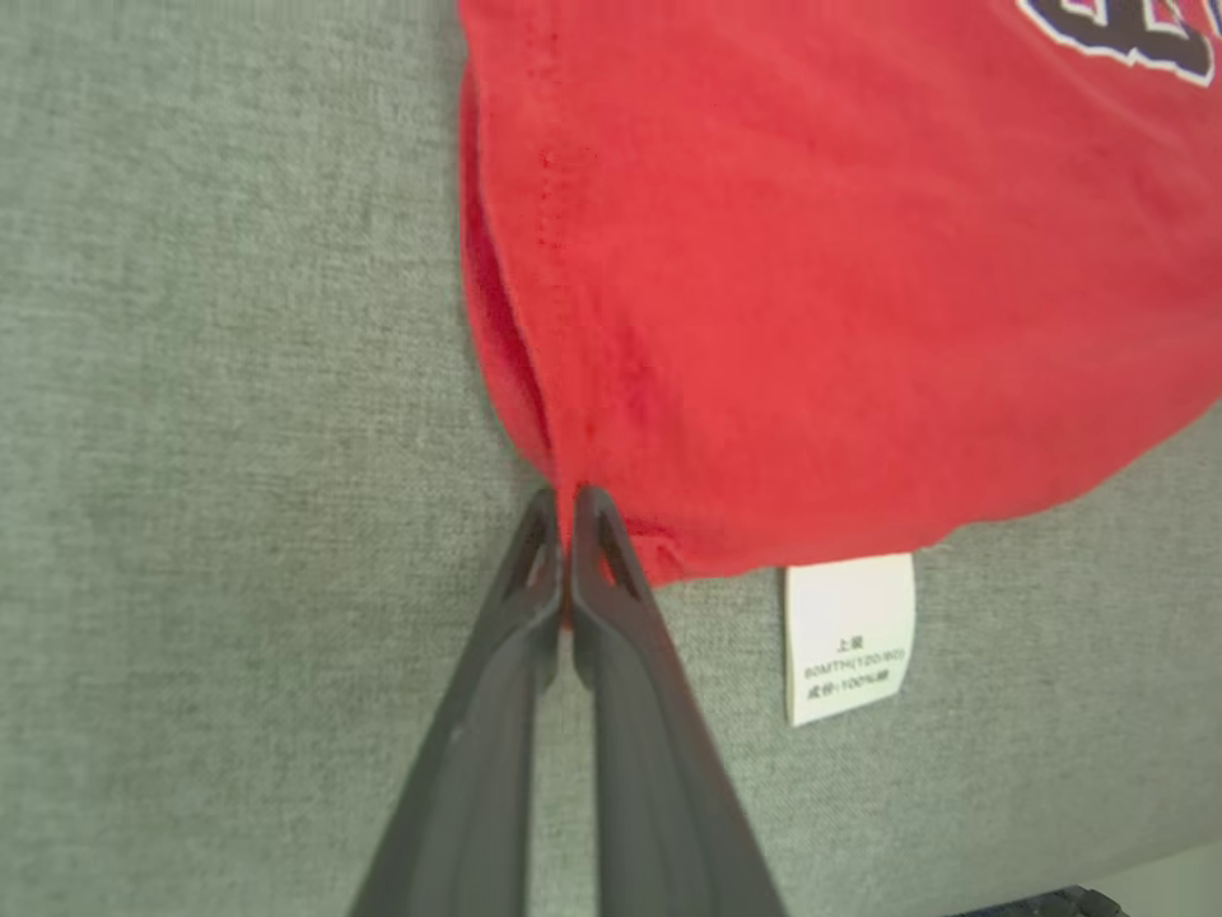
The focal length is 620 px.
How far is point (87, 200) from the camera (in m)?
0.084
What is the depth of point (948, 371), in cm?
12.1
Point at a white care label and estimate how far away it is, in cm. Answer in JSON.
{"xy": [848, 637], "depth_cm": 11.3}
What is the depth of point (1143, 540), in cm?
13.5
